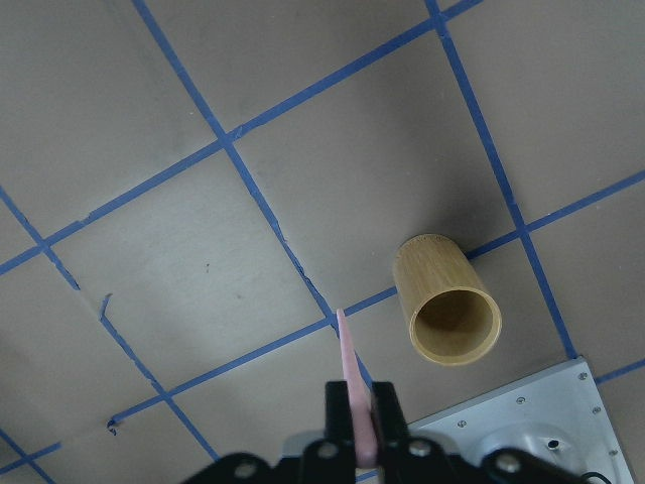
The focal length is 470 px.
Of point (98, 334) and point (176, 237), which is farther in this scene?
point (98, 334)

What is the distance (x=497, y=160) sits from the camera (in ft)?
1.585

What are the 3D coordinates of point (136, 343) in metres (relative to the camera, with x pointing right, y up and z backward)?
(-0.230, -0.124, -0.573)

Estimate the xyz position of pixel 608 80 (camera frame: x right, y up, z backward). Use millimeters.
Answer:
(275, 157, -452)

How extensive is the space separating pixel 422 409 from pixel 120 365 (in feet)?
1.272

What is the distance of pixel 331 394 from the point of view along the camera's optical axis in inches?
5.81

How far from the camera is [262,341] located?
0.569 m

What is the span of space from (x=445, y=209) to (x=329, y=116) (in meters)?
0.159

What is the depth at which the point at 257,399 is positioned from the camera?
1.977ft

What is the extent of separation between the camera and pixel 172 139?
480mm

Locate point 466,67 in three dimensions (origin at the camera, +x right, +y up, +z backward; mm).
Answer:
(136, 168, -450)

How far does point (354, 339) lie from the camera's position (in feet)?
1.858

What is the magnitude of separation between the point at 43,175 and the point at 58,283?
128 mm

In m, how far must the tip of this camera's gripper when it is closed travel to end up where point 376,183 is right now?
0.357

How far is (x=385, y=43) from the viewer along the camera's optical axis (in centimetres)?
44.3

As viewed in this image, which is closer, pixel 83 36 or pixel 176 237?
pixel 83 36

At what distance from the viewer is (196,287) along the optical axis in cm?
54.3

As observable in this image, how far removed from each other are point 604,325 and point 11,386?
2.435 ft

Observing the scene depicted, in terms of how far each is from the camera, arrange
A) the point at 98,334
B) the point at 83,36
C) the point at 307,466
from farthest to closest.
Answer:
the point at 98,334 > the point at 83,36 > the point at 307,466

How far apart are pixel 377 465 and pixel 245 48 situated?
409 mm

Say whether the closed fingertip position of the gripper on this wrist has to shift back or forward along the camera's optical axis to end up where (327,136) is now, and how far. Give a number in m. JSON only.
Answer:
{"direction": "forward", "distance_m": 0.316}

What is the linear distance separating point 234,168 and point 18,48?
23.3 cm

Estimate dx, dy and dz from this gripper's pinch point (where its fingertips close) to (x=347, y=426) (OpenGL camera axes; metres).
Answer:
(-0.006, 0.008, 0.033)

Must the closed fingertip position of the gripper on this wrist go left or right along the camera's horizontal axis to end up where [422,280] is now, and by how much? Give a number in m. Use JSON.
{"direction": "right", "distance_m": 0.078}

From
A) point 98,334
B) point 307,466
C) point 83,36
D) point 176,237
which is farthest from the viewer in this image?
point 98,334

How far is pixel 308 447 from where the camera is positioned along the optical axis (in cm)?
11.5

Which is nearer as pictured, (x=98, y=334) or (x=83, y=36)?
(x=83, y=36)
